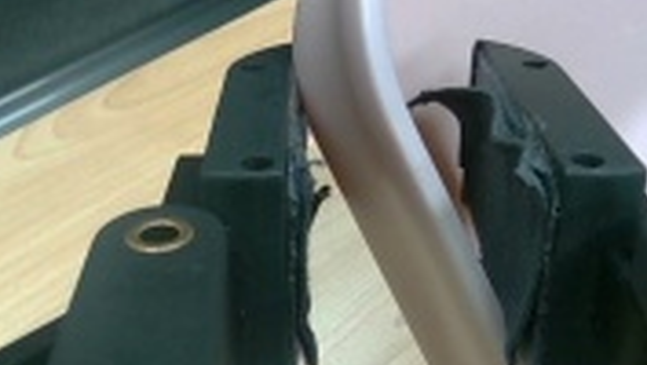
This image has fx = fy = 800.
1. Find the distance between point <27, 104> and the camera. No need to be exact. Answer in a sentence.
That's 1.3 m.
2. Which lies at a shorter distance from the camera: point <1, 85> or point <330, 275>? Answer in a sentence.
Point <330, 275> is closer to the camera.
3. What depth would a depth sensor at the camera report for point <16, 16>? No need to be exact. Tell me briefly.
1.4 m.
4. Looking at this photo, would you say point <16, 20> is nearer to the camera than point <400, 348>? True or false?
false
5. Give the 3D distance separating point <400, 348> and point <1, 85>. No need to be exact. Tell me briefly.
Best guess: 1.2 m.
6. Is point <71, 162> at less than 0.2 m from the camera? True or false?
false
